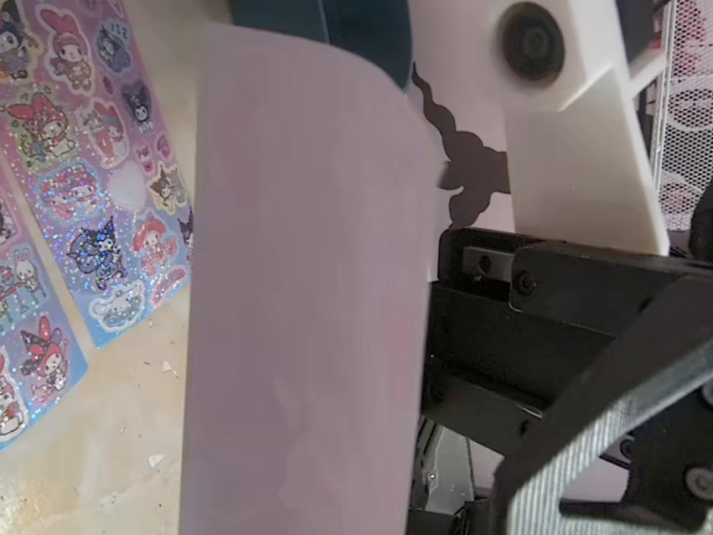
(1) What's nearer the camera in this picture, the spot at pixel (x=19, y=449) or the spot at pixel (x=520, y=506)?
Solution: the spot at pixel (x=520, y=506)
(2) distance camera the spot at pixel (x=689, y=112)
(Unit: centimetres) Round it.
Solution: 61 cm
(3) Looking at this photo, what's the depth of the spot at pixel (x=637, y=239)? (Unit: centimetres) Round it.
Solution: 17 cm
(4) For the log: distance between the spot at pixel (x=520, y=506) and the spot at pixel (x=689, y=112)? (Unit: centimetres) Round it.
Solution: 65 cm
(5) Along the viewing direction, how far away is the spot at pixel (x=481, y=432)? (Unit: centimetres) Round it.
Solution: 19 cm
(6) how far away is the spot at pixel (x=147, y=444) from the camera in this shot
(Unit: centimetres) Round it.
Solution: 27 cm
